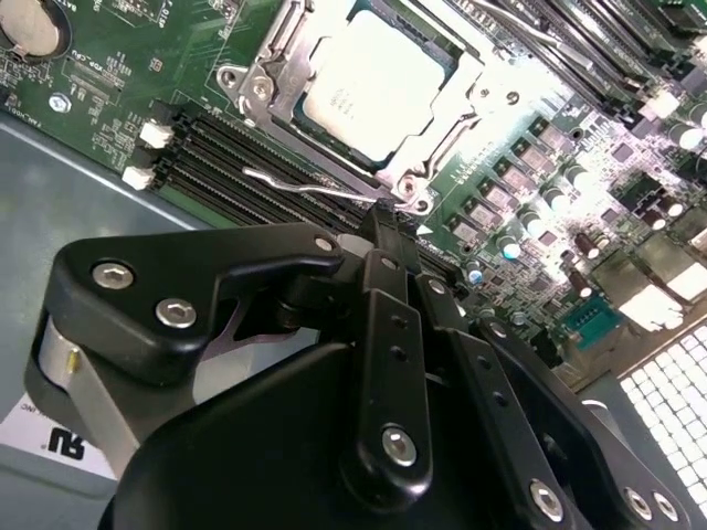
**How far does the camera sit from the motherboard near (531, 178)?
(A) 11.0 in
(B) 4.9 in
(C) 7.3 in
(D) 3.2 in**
(C)

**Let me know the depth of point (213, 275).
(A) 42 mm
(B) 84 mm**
(B)

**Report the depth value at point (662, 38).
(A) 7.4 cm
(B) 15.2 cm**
(B)

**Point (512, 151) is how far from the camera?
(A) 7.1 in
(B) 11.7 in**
(A)

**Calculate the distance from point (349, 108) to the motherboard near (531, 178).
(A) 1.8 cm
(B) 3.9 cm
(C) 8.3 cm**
(C)

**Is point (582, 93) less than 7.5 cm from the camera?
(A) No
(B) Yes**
(A)

